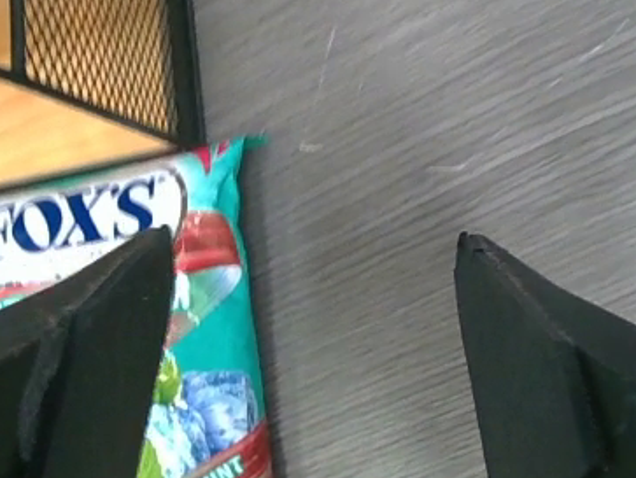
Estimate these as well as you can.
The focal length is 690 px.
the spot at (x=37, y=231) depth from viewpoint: 23.4 cm
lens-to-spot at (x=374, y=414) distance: 22.5 cm
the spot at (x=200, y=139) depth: 24.3 cm
